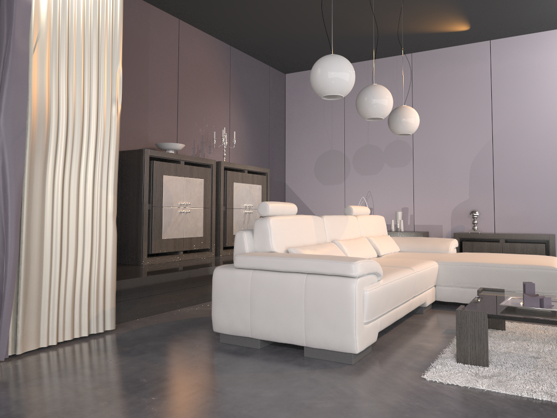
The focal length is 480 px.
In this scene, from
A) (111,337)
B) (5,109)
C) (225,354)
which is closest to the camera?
(5,109)

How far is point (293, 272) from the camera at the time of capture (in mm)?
2666

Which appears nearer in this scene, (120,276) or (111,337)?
(111,337)

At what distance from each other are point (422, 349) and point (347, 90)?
5.49 ft

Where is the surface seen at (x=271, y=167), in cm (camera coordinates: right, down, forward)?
(-10, -26, 722)

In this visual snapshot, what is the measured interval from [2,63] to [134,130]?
2.39 meters

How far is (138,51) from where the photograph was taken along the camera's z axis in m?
4.97

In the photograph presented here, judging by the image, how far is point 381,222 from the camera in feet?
16.1

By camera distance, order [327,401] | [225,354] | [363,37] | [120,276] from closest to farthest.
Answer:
1. [327,401]
2. [225,354]
3. [120,276]
4. [363,37]

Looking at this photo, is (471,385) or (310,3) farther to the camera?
(310,3)

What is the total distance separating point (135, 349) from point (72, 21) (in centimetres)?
200

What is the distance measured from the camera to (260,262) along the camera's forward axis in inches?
108

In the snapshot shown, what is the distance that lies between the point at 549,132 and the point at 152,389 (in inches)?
216

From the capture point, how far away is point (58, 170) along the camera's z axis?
112 inches

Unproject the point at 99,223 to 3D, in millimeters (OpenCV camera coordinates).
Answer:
(-1142, 248, 3079)

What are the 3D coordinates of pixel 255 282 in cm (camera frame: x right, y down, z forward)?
(-13, 56, 275)

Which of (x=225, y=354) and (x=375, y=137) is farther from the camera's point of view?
(x=375, y=137)

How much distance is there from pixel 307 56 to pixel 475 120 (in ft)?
7.96

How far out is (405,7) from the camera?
5199mm

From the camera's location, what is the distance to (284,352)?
2.68m

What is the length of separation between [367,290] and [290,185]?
500 cm

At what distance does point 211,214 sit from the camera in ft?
17.4

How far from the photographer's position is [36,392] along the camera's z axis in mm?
2070
